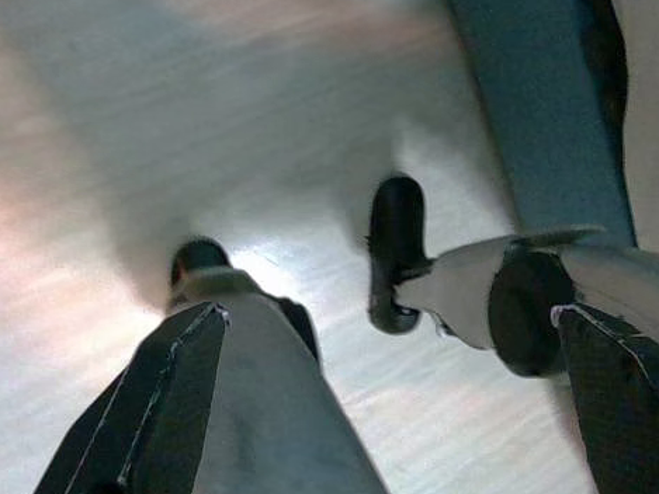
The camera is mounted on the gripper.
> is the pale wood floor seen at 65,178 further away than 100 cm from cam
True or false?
False.
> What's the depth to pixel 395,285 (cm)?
Approx. 64.6 cm.
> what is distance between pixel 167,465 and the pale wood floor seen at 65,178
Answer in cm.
Approx. 57.1 cm.
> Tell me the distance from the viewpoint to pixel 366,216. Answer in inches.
Approx. 27.0 in.
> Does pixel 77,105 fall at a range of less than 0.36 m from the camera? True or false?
False.
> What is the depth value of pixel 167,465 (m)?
Approx. 0.081 m.
